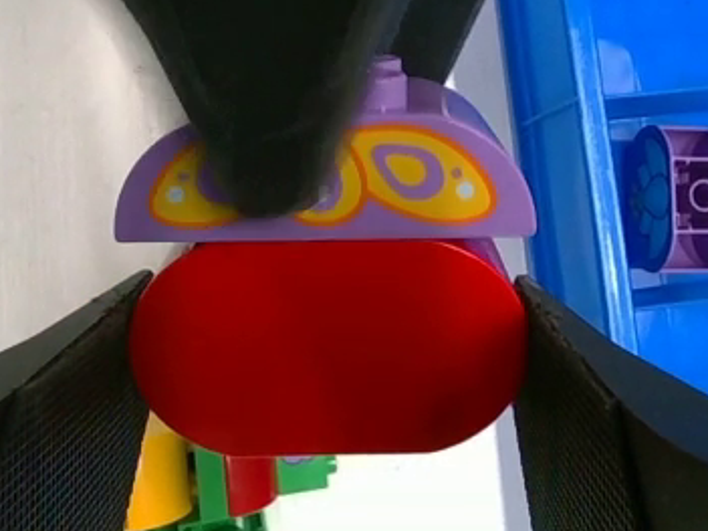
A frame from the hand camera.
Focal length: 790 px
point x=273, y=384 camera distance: 12.7 cm
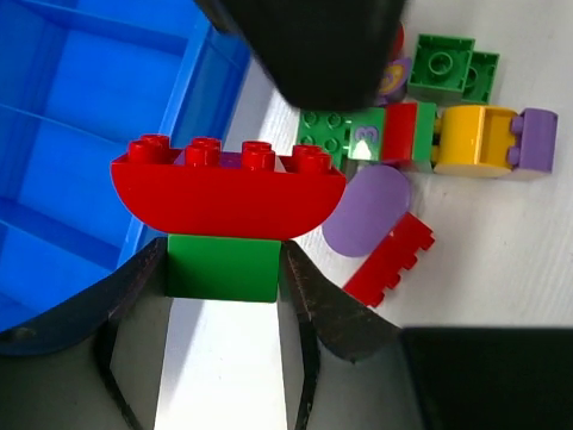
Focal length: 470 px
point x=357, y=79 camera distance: 6.0 cm
